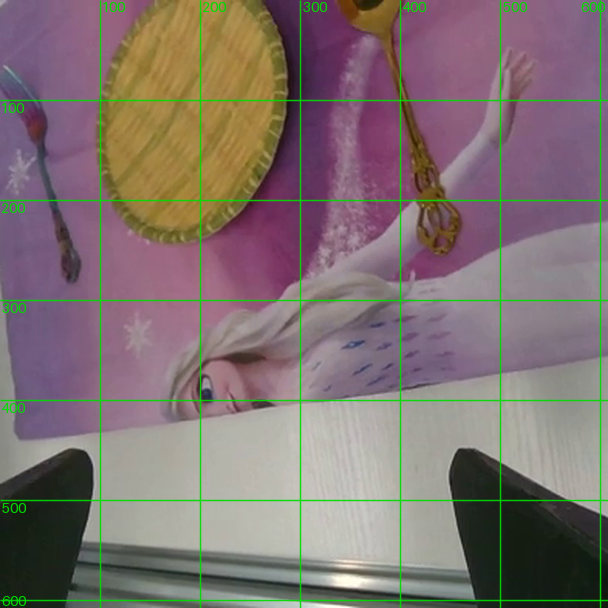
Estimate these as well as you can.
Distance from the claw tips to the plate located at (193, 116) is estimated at 357 mm.
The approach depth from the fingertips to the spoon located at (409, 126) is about 253 mm.
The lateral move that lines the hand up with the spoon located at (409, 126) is 76 mm to the right.
